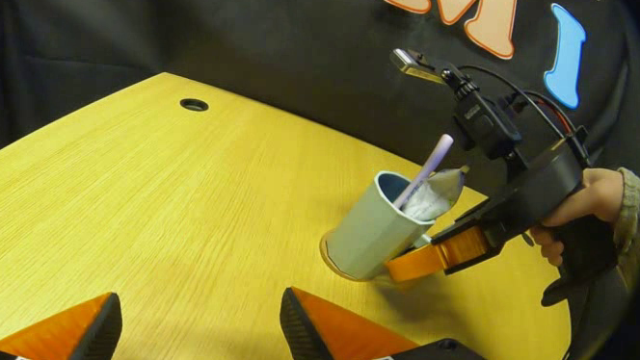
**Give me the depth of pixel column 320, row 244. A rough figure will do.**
35 cm

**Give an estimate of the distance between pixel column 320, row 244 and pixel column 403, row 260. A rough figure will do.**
10 cm

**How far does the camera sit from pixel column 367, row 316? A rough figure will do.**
30 cm

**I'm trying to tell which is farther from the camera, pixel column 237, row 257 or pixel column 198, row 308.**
pixel column 237, row 257

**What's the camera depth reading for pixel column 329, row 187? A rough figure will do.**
47 cm

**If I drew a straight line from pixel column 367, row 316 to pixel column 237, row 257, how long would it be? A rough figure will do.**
16 cm

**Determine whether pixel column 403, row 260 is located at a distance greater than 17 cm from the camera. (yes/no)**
yes

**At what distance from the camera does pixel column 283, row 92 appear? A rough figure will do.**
62 cm

